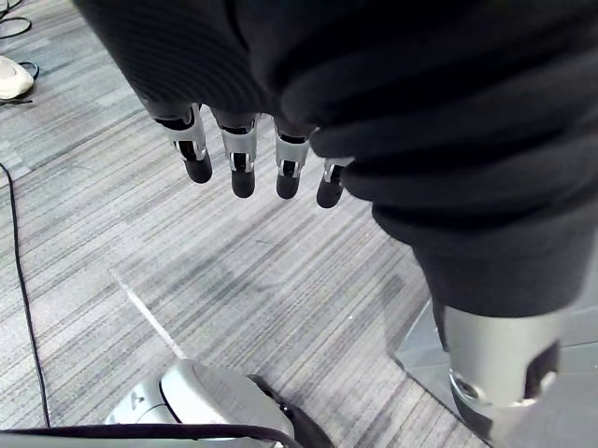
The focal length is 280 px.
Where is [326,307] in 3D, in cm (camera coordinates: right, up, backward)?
(3.8, -14.5, -54.0)

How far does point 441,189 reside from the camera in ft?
0.301

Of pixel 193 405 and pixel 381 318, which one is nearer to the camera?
pixel 193 405

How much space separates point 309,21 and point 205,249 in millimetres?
561

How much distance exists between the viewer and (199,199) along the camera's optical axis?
0.641 meters

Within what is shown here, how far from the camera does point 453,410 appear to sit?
1.534ft

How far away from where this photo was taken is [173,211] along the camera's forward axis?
0.623 metres

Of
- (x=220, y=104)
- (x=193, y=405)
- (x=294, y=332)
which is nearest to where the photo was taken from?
(x=220, y=104)

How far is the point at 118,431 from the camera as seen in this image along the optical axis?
0.431 ft

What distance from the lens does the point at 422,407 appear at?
47.2 cm

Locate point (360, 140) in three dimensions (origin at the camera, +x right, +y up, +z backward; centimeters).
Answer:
(1.7, 3.0, -9.2)

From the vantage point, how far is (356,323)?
529 mm

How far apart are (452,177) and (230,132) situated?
4.31 inches

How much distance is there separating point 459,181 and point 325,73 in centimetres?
5.2

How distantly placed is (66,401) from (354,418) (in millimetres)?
469

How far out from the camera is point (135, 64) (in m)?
0.080

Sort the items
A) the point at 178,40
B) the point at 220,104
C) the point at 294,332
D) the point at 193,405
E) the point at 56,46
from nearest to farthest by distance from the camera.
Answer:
the point at 178,40, the point at 220,104, the point at 193,405, the point at 294,332, the point at 56,46

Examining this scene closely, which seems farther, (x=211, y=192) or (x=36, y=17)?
(x=36, y=17)

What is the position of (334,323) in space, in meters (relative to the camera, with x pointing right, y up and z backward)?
(0.051, -0.171, -0.527)

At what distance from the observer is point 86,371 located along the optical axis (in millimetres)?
472

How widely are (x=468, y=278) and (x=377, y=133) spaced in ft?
0.230

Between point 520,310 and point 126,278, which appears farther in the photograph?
point 126,278

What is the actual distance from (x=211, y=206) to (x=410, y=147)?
0.600 m
